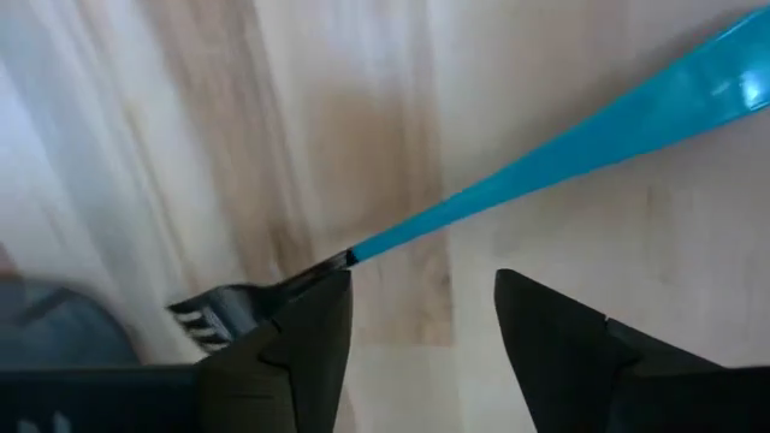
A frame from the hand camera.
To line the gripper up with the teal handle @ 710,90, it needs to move 58 mm right.
